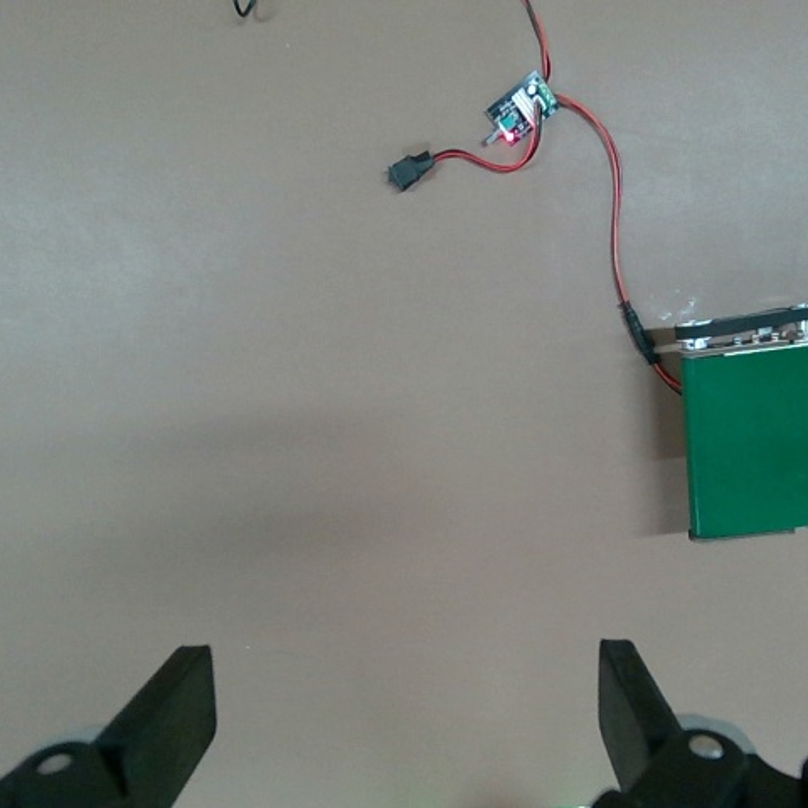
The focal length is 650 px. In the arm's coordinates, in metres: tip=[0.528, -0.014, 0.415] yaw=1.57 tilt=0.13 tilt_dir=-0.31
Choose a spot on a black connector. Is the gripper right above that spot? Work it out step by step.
Black connector: at (406, 172)
Spot straight below the gripper: (457, 382)
Error right in the image ≈ -0.038 m
Error up in the image ≈ 0.176 m
Image right, in the arm's axes = (cos(yaw), sin(yaw)) = (cos(1.57), sin(1.57)) = (0.001, 1.000)
Image up, in the arm's axes = (-sin(yaw), cos(yaw)) = (-1.000, 0.001)
Move = error right · image right + error up · image up = -0.038 · (0.001, 1.000) + 0.176 · (-1.000, 0.001) = (-0.176, -0.038) m
Goal = tip + move = (0.528, -0.014) + (-0.176, -0.038) = (0.352, -0.052) m
Length of the move = √((-0.176)² + (-0.038)²) = 0.180 m
Lined up (within 0.02 m)? 0.180 ≥ 0.02, so no
